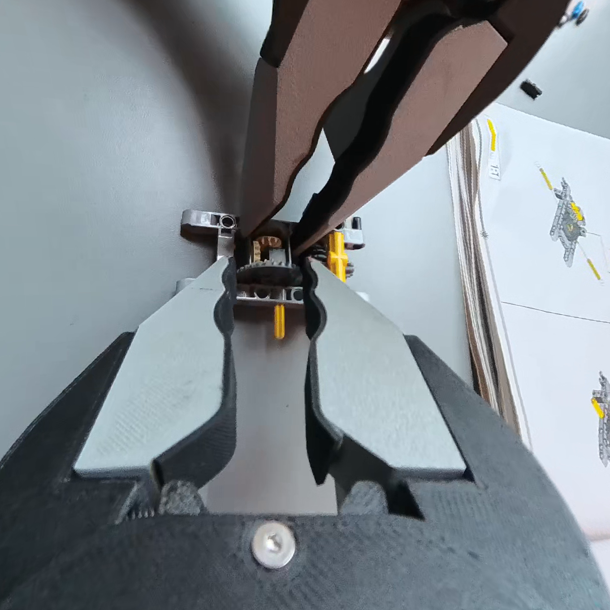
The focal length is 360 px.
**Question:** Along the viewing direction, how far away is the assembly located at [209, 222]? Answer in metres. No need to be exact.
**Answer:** 0.15 metres

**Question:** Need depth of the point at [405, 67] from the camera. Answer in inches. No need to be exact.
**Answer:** 5 inches

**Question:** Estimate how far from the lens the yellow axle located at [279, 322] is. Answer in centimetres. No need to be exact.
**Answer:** 15 centimetres

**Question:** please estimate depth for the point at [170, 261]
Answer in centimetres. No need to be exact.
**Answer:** 15 centimetres

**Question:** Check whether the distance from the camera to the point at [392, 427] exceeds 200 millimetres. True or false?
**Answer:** False

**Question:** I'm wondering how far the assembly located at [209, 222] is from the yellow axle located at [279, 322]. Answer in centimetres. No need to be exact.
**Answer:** 5 centimetres

